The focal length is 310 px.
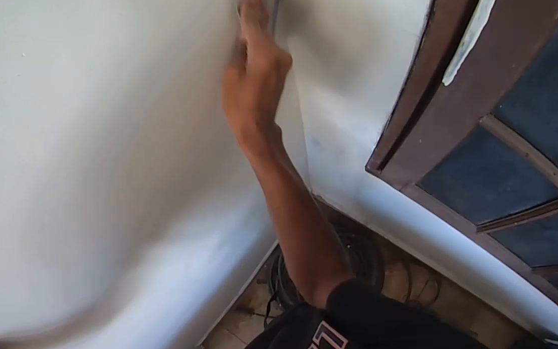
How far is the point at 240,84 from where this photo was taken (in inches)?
11.63

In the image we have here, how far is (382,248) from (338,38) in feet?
4.213

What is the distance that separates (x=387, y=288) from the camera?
54.93 inches

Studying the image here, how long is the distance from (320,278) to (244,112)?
227 millimetres

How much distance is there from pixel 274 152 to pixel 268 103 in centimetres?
5.4

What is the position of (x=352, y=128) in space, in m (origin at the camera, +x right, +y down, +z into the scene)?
(0.153, -0.091, 0.620)

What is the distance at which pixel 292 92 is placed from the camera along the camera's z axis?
1.990 feet

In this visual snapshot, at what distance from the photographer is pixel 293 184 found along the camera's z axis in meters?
0.346

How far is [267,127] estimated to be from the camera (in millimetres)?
323

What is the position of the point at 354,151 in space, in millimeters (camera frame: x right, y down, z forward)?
(184, -53, 738)

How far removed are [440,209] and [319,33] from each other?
1.739 feet

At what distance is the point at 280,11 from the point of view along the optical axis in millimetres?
375

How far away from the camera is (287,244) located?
1.240 feet

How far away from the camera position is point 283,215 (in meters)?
0.359

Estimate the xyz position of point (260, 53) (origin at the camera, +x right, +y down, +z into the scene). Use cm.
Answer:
(-1.5, -11.6, 28.3)

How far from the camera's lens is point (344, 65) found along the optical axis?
431mm
